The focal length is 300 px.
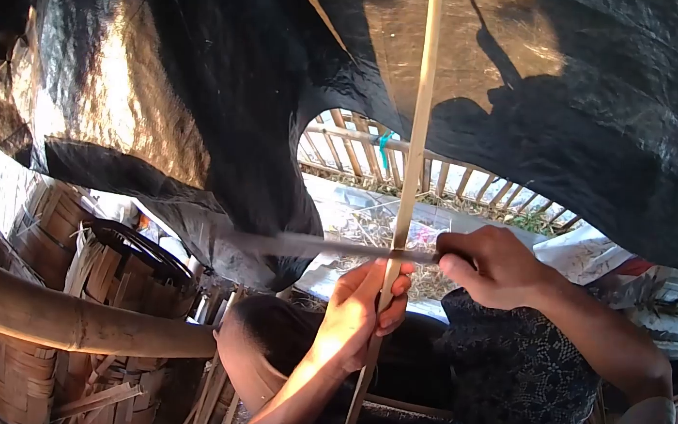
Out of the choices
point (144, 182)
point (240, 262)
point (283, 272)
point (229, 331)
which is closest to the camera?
point (229, 331)

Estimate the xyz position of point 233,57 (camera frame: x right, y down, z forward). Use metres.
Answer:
(-0.198, -0.275, 0.466)

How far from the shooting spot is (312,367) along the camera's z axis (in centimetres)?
24.9

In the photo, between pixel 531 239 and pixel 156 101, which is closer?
pixel 156 101

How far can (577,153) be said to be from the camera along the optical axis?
19.63 inches

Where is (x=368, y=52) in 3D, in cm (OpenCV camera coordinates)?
(5.5, -31.1, 52.1)

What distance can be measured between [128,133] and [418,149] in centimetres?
42.6

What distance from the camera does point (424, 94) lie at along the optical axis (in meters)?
0.261

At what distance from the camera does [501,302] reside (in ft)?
0.766

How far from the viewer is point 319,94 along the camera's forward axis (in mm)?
892

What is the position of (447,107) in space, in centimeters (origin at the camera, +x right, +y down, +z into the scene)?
(24.1, -23.0, 60.1)

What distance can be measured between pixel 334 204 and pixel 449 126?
0.809m

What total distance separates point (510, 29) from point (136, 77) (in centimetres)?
57.9

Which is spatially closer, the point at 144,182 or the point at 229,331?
the point at 229,331

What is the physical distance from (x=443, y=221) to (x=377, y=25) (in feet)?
3.045

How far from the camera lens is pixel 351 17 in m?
0.436

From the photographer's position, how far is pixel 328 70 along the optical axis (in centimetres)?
76.3

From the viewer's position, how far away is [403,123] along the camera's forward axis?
2.513ft

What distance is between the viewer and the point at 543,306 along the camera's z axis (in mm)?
223

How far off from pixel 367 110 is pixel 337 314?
76.9cm

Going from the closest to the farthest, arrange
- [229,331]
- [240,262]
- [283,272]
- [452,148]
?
[229,331], [452,148], [283,272], [240,262]

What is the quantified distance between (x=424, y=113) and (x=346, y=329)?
0.211 metres

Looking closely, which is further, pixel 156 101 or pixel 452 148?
pixel 452 148
